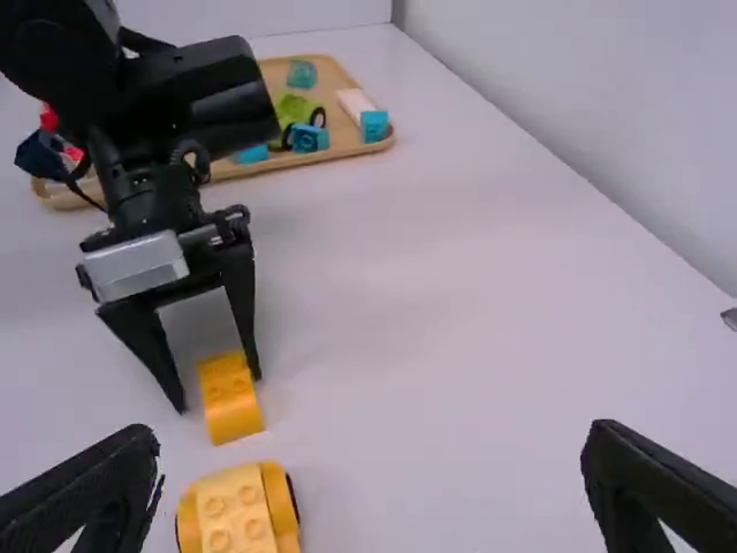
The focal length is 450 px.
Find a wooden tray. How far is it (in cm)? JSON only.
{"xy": [329, 82], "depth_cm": 62.8}
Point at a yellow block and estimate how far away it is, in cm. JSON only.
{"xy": [230, 399], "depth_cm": 27.4}
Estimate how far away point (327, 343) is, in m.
0.332
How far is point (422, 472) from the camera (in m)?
0.271
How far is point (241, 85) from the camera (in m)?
0.287
